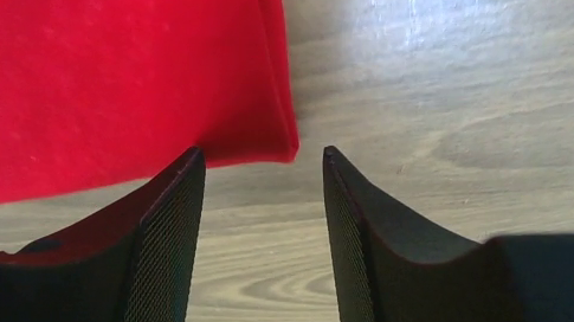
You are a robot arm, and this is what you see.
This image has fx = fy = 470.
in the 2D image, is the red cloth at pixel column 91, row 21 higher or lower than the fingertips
Higher.
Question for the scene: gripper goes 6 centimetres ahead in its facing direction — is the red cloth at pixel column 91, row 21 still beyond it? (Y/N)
N.
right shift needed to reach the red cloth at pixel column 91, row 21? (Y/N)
N.
